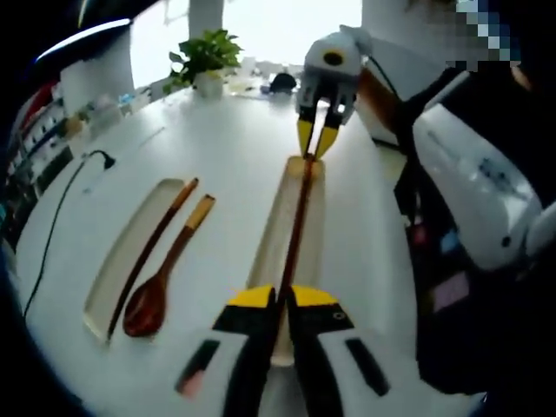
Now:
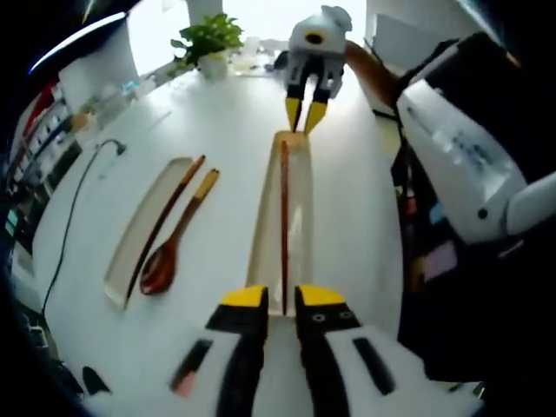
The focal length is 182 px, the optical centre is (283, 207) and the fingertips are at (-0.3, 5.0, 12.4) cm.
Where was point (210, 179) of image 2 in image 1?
[204, 206]
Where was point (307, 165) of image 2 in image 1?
[319, 193]
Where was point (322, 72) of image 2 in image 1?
[335, 95]
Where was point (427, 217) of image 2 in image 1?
[438, 246]
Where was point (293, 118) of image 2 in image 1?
[304, 143]
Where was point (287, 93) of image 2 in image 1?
[299, 115]
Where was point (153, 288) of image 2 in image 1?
[139, 331]
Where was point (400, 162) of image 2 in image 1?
[404, 189]
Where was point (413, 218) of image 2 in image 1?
[421, 248]
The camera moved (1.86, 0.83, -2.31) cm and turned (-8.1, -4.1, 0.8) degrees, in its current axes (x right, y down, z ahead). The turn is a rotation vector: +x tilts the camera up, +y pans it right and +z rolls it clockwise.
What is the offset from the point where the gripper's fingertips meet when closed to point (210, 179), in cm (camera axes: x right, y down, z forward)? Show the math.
In image 1: (204, 206)
Lens distortion: small
With the camera's turn undone = (204, 206) rotated by (8.1, 4.1, -0.8) degrees = (218, 181)
Parallax in x = 218 - 210 = 8 px, too small to triangulate
Estimated depth ≈ 23.0 cm
Right of the camera ≈ -9.8 cm
Down from the camera ≈ -3.7 cm
From the fingertips = (right, down, depth) - fingertips = (-9.8, -3.7, 23.0) - (-0.3, 5.0, 12.4) = (-9.5, -8.7, 10.6) cm
Would closing now pinch that exact spot? no
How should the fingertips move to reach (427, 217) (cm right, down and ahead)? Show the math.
In image 1: (438, 246)
Lens distortion: too large to triangulate
Estimated depth ≈ 15.2 cm
Right of the camera ≈ 15.7 cm
Down from the camera ≈ 1.1 cm
From the fingertips = (right, down, depth) - fingertips = (15.7, 1.1, 15.2) - (-0.3, 5.0, 12.4) = (16.0, -3.9, 2.8) cm
Would closing now pinch that exact spot? no
